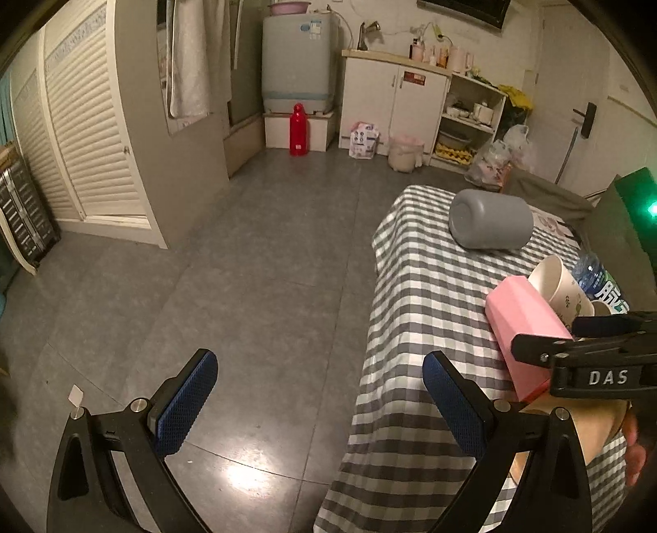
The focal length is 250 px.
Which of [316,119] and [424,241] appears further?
[316,119]

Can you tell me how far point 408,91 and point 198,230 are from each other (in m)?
1.58

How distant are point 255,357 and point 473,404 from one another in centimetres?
68.5

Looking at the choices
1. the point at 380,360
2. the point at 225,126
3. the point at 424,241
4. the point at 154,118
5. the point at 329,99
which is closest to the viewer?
the point at 380,360

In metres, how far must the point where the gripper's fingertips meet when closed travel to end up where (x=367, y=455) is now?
0.09

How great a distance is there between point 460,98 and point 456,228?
197.2cm

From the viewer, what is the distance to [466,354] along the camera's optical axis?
17.2 cm

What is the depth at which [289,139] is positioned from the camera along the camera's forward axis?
162.5 centimetres

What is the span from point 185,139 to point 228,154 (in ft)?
1.51

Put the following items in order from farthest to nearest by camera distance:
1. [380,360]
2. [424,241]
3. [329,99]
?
[329,99]
[424,241]
[380,360]

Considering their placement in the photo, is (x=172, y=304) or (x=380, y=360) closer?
(x=380, y=360)

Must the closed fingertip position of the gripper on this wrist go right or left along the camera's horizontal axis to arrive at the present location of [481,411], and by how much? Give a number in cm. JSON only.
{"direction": "right", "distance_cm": 5.3}

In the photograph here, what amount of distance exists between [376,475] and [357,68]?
1923 millimetres

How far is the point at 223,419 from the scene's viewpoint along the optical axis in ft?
1.83

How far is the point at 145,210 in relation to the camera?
2.631 feet

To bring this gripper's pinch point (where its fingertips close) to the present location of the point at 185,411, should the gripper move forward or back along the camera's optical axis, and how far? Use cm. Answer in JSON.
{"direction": "back", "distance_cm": 5.8}

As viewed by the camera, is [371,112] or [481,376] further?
[371,112]

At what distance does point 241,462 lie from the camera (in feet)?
1.61

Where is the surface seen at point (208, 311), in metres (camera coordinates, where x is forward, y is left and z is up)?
(0.770, 0.363, -0.101)

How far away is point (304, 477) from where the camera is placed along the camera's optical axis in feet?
1.58

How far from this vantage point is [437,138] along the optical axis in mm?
1551

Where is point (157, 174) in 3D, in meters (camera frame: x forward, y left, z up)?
(0.768, 0.624, 0.409)

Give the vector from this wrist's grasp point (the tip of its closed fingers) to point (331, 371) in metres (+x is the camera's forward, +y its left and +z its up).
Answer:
(0.543, -0.034, -0.218)

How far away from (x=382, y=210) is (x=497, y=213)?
103.3cm

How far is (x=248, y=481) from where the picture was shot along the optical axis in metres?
0.46

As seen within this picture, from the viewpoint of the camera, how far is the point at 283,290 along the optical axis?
33.28 inches

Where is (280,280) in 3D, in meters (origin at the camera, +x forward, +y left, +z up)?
(0.875, 0.134, 0.000)
